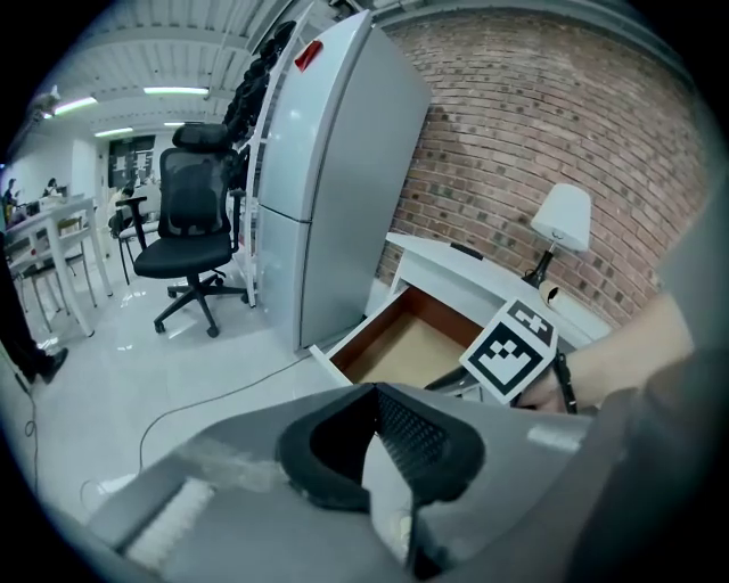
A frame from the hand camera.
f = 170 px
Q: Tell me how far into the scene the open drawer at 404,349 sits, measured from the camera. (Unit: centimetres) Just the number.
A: 44.4
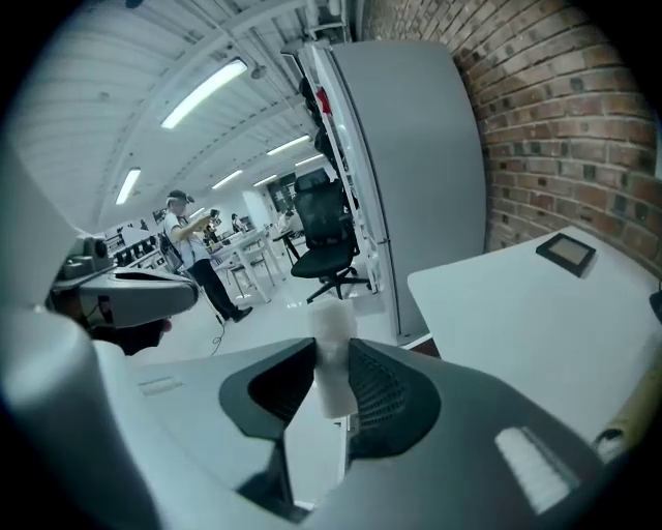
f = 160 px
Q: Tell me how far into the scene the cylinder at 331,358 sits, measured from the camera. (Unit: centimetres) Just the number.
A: 10.2
